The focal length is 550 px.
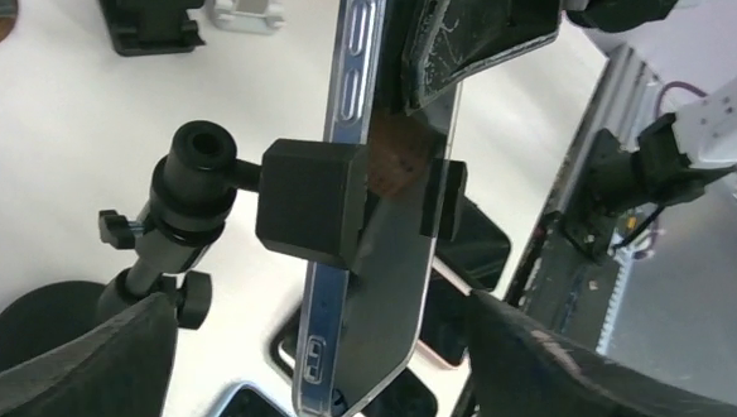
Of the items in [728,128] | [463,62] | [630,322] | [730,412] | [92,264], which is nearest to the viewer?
[730,412]

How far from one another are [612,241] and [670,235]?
142 mm

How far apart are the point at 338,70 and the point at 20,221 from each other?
0.315m

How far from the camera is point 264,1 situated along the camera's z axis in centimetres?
48.8

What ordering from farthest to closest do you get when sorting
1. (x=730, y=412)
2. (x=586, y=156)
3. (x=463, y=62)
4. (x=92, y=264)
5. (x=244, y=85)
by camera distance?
(x=586, y=156) > (x=244, y=85) > (x=92, y=264) > (x=463, y=62) > (x=730, y=412)

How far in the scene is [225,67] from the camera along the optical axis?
0.475 m

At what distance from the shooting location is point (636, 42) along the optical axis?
87.9 cm

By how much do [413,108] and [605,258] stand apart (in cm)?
57.6

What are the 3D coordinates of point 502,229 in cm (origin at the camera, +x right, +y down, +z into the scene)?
(14.1, 2.3, 59.4)

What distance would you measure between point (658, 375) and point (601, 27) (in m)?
0.505

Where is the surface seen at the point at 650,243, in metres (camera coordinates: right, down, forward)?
(0.358, 0.046, 0.724)

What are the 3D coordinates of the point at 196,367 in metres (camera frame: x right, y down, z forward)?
(-0.124, 0.114, 0.378)

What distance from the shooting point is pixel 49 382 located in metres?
0.080

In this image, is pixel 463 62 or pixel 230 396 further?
pixel 230 396

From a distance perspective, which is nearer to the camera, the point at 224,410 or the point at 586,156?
the point at 224,410

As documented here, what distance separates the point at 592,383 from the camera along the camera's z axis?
86 mm

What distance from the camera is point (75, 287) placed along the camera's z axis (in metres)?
0.347

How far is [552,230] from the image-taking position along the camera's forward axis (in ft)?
2.085

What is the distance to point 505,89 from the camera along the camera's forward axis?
0.676 meters

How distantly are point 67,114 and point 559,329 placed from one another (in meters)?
0.511

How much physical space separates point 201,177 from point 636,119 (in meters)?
0.765

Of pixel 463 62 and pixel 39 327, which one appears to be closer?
pixel 463 62

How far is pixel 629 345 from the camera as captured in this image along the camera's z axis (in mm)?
643
